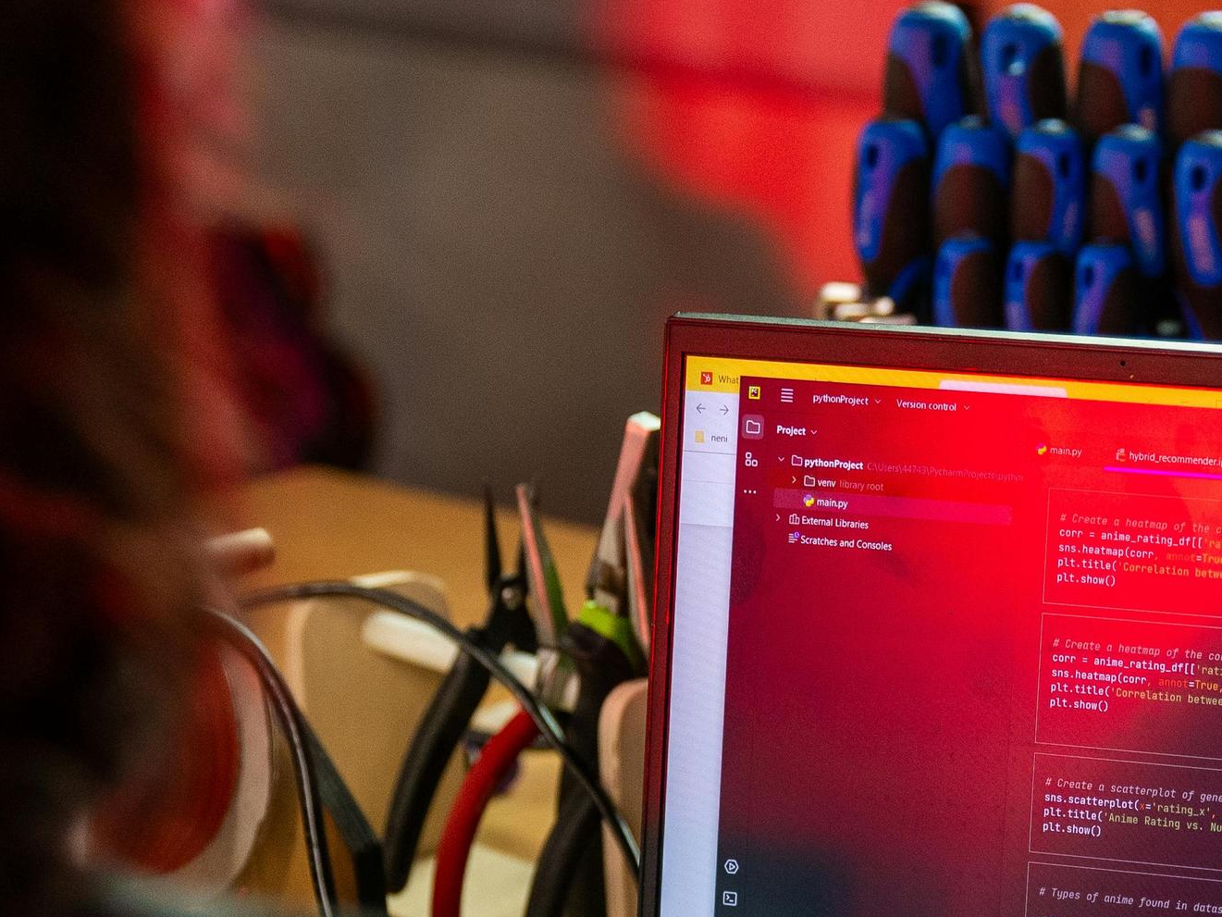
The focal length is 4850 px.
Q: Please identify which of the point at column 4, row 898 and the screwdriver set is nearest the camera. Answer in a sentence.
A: Of the point at column 4, row 898 and the screwdriver set, the one in front from the camera's view is the point at column 4, row 898.
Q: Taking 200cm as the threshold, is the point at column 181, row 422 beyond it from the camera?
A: nope
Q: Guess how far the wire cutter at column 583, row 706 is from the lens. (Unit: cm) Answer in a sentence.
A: The z-distance from the camera to the wire cutter at column 583, row 706 is 165cm.
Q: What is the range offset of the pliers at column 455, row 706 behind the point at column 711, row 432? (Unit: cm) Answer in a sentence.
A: The front-to-back separation from the point at column 711, row 432 back to the pliers at column 455, row 706 is 31cm.
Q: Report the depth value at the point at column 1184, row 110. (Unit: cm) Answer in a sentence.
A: Seen from the camera, the point at column 1184, row 110 lies at a depth of 172cm.
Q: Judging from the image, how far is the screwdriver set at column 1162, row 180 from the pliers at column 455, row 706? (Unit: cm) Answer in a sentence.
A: The real-world distance between the screwdriver set at column 1162, row 180 and the pliers at column 455, row 706 is approximately 31cm.
